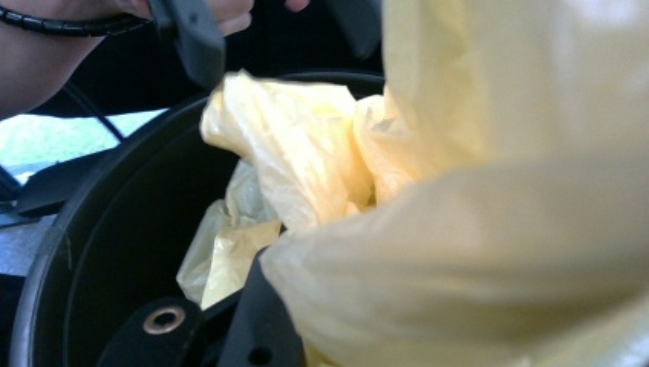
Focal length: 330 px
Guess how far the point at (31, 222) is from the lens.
46 in
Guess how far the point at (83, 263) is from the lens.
6 in
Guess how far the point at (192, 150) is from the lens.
8 in
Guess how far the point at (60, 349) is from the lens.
5 in
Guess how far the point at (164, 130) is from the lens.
8 in
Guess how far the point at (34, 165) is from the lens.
52 in
